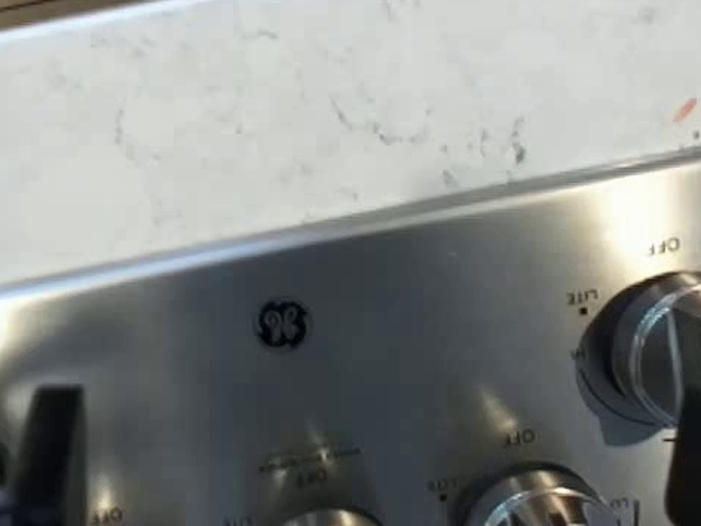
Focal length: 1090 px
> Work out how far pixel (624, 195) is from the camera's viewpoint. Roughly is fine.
Maybe 0.32 metres.
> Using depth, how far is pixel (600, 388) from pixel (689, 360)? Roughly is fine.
Looks like 0.04 metres.
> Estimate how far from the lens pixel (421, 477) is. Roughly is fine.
The depth is 0.33 metres.
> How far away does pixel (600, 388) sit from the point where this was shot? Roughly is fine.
Depth: 0.33 metres.
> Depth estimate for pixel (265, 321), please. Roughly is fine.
Looks like 0.31 metres.
